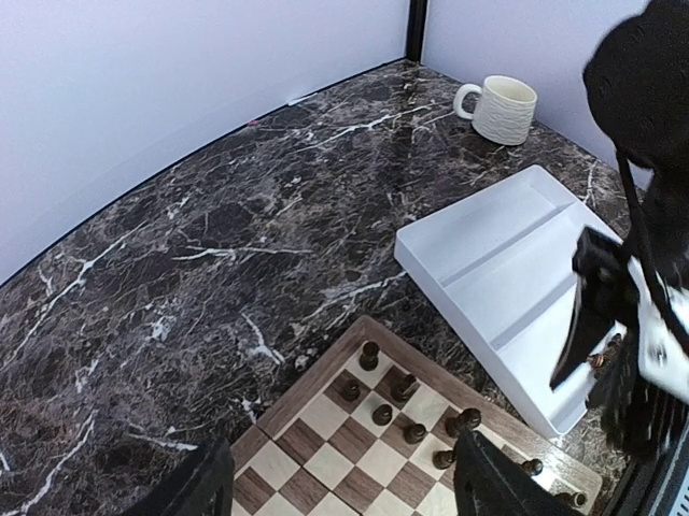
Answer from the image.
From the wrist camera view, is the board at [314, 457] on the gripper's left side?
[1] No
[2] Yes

[2] Yes

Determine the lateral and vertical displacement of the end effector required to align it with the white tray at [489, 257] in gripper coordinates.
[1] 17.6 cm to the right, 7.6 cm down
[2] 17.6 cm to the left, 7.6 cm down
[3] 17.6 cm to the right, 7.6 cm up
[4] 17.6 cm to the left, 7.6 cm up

[1] 17.6 cm to the right, 7.6 cm down

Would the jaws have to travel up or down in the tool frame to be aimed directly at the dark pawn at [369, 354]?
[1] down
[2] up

[1] down

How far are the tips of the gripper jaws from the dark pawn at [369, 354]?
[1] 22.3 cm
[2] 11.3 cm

[1] 22.3 cm

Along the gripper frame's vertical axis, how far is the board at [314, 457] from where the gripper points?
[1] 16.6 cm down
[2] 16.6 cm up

[1] 16.6 cm down

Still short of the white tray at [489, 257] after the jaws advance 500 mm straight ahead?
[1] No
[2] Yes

[1] No

